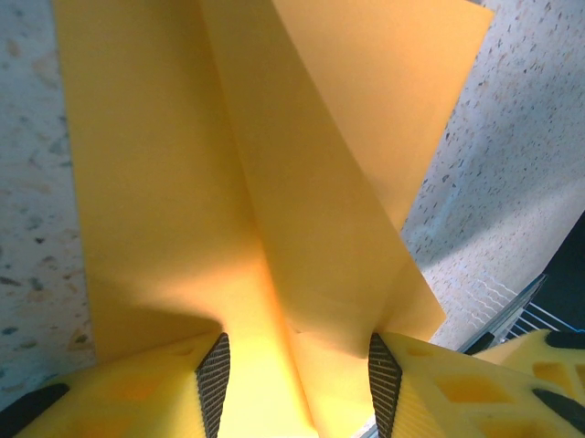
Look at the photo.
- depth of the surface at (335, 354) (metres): 0.11
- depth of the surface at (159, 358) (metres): 0.07
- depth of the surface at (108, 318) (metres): 0.07
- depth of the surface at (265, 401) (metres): 0.13
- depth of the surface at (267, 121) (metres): 0.07
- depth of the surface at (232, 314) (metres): 0.09
